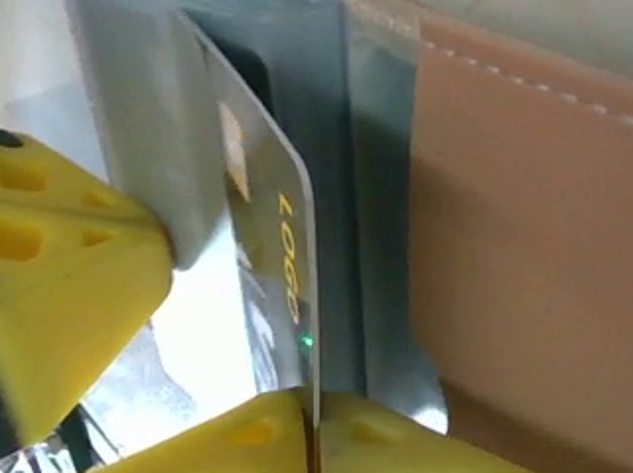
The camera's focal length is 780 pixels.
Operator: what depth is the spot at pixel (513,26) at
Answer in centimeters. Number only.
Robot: 8.0
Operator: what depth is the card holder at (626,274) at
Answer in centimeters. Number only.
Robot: 7.8
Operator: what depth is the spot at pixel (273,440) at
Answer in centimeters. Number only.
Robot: 8.2
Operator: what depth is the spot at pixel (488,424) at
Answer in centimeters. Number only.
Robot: 10.7
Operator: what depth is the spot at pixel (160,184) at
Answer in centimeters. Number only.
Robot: 14.0
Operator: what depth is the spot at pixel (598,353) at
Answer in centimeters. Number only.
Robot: 8.6
